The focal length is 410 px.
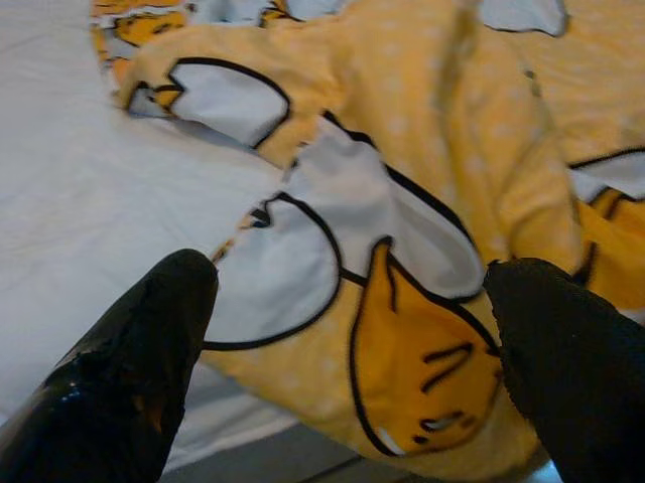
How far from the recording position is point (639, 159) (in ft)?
1.04

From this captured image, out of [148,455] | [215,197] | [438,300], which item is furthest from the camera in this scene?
[215,197]

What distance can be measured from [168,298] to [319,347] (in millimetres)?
204

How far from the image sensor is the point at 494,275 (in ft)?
0.33

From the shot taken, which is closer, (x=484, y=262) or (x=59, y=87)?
(x=484, y=262)

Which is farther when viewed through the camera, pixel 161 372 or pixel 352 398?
pixel 352 398

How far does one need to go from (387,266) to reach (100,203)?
24.6 centimetres

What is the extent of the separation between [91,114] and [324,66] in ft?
0.90

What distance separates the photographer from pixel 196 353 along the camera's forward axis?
8.4 cm

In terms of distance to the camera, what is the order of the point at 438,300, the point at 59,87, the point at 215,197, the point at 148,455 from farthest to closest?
1. the point at 59,87
2. the point at 215,197
3. the point at 438,300
4. the point at 148,455

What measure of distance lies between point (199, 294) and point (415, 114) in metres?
0.19

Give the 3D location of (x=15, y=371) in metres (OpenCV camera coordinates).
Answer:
(-0.198, 0.087, 0.266)

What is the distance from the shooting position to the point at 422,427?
0.913 feet

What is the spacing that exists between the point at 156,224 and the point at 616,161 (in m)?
0.36

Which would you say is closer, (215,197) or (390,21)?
(390,21)

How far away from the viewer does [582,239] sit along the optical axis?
0.855ft

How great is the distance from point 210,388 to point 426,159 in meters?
0.21

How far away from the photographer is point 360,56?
0.26 metres

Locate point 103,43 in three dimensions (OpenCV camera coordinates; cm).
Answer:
(-29.2, -26.2, 54.9)

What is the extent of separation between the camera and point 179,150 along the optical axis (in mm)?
374

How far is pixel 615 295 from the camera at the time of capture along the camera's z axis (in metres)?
0.26

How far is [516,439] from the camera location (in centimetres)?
34.5

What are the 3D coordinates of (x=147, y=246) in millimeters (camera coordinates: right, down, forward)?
(-130, 6, 308)
